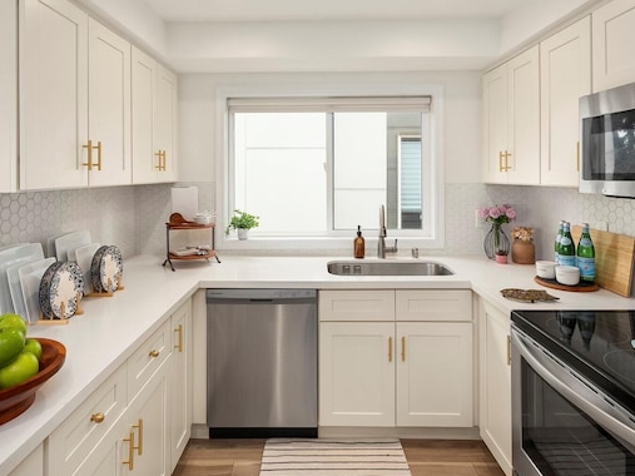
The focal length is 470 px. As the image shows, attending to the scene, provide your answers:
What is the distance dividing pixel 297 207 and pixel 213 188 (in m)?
0.64

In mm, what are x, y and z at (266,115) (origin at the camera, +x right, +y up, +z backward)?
(-383, 908, -3518)

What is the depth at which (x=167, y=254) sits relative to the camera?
306 cm

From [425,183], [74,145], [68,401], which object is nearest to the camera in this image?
[68,401]

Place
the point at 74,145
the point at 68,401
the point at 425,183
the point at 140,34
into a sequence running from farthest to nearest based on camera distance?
the point at 425,183
the point at 140,34
the point at 74,145
the point at 68,401

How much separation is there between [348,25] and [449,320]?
1.82 metres

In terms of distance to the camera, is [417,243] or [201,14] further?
[417,243]

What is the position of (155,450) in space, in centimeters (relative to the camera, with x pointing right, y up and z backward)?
(-66, -87, -192)

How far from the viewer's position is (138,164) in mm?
2498

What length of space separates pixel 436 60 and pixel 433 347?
1.75 metres

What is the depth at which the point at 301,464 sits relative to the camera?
7.88 ft

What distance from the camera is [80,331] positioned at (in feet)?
5.48

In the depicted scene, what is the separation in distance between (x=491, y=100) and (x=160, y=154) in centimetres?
212

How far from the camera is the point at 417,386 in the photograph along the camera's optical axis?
260 cm

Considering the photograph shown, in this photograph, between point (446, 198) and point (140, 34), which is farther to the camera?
point (446, 198)

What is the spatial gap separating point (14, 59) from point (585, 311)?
223 cm

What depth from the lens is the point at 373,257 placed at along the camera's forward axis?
326 centimetres

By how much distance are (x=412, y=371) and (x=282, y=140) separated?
186 cm

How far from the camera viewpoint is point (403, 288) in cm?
257

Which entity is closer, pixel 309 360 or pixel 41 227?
pixel 41 227

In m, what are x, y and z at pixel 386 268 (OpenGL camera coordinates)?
(0.46, -0.20, -3.17)

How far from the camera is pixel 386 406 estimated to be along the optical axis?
103 inches

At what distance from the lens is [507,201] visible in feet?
10.8
